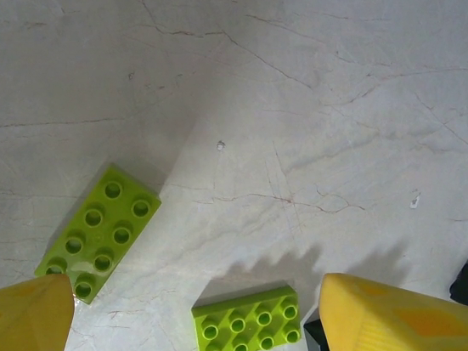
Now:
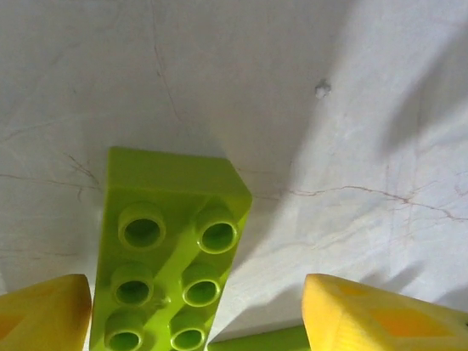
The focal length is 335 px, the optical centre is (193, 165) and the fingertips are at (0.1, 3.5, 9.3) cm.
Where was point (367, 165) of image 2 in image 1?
[258, 181]
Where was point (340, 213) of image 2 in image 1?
[251, 211]
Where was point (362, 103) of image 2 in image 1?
[243, 150]
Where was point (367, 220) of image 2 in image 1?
[269, 214]
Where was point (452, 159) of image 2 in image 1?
[306, 175]
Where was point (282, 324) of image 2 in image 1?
[239, 292]
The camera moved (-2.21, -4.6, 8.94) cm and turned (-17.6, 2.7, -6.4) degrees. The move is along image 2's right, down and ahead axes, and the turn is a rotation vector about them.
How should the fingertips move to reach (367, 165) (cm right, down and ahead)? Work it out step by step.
In image 1: (258, 181)
Lens distortion: small
With the camera's turn undone = (258, 181) rotated by (17.6, -2.7, 6.4) degrees = (247, 83)
Parallax in x = 247 - 367 = -120 px
Pixels from centre = 247 - 193 = 54 px
Depth = (focal length * move right - pixels from centre * move ahead) / parallax = (335 * (-2.21) - 54 * 8.94) / (-120) = (-740.35 - 482.76) / (-120) = -1223.11 / (-120) = 10.2 cm
Right of the camera = (x - centre x) * depth / focal length = (367 - 193) * 10.2 / 335 = 5.3 cm
Down from the camera = (y - centre y) * depth / focal length = (165 - 165) * 10.2 / 335 = 0.0 cm
From the fingertips = (right, down, depth) - fingertips = (5.3, 0.0, 10.2) - (0.1, 3.5, 9.3) = (5.2, -3.5, 0.9) cm
If I closed now, would that point be between the fingertips? no
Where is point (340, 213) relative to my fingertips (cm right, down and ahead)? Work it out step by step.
In image 1: (251, 211)
Lens distortion: small
With the camera's turn undone = (251, 211) rotated by (17.6, -2.7, 6.4) degrees = (235, 113)
Parallax in x = 235 - 340 = -105 px
Pixels from centre = 235 - 193 = 42 px
Depth = (focal length * move right - pixels from centre * move ahead) / parallax = (335 * (-2.21) - 42 * 8.94) / (-105) = (-740.35 - 375.48) / (-105) = -1115.83 / (-105) = 10.6 cm
Right of the camera = (x - centre x) * depth / focal length = (340 - 193) * 10.6 / 335 = 4.7 cm
Down from the camera = (y - centre y) * depth / focal length = (213 - 165) * 10.6 / 335 = 1.5 cm
From the fingertips = (right, down, depth) - fingertips = (4.7, 1.5, 10.6) - (0.1, 3.5, 9.3) = (4.6, -2.0, 1.3) cm
If I closed now, would that point be between the fingertips? no
